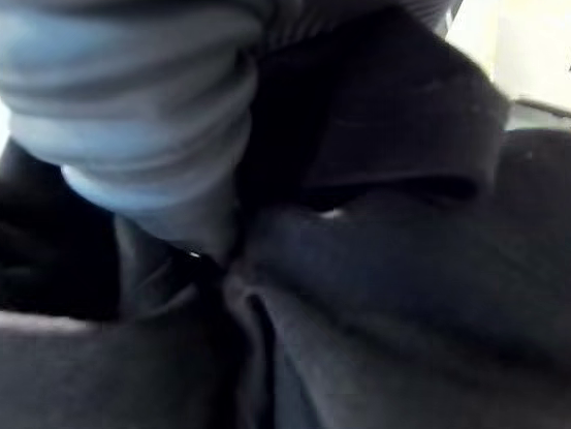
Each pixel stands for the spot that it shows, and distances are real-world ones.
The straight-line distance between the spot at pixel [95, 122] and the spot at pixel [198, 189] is 2.3 centimetres.
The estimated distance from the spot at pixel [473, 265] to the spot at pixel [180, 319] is 5.6 centimetres.
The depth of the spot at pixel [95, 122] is 6.3 centimetres.
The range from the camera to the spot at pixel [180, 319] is 6.6 centimetres.
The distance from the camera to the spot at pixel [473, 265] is 5.5 centimetres.
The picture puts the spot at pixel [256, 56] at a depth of 7.4 centimetres.
